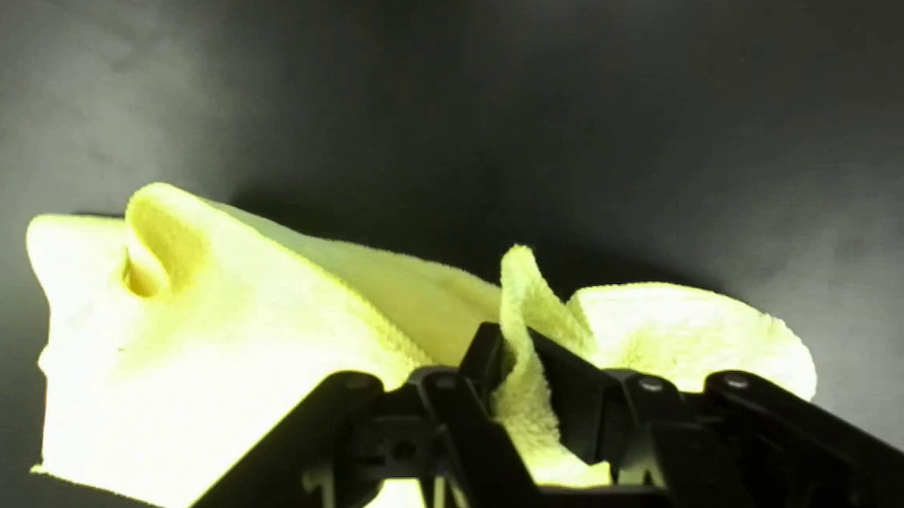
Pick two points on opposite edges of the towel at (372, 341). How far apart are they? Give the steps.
Physical size: about 33.0 cm
Endpoints: (42, 351), (790, 330)
Apparent size = sqrt((790 - 42)^2 + (351 - 330)^2) = 748 px
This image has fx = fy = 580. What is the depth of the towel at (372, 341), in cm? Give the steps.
Distance from the camera = focal length * physical size / apparent size = 580 * 33.0 / 748 = 25.6 cm
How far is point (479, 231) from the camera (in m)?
0.25
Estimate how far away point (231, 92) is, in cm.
26.1
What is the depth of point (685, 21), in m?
0.22
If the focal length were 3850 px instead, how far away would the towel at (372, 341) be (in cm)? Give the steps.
Distance from the camera = focal length * physical size / apparent size = 3850 * 33.0 / 748 = 169.9 cm
